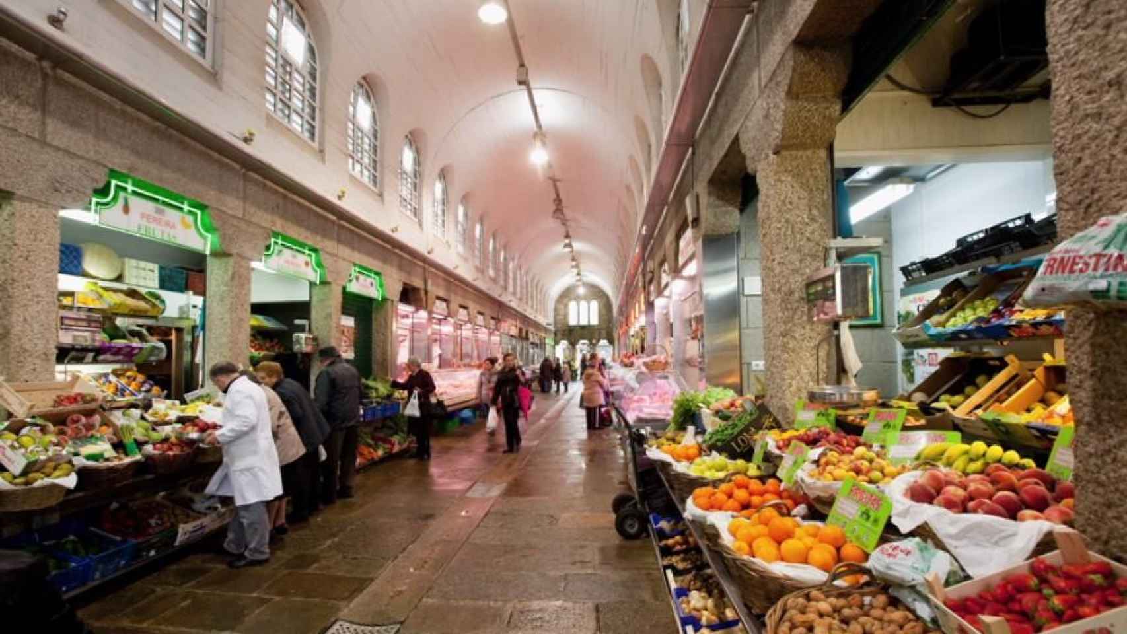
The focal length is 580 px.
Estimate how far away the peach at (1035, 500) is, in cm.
183.1
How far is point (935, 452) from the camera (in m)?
2.496
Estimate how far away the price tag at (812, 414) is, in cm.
365.8
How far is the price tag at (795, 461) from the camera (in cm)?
281.2
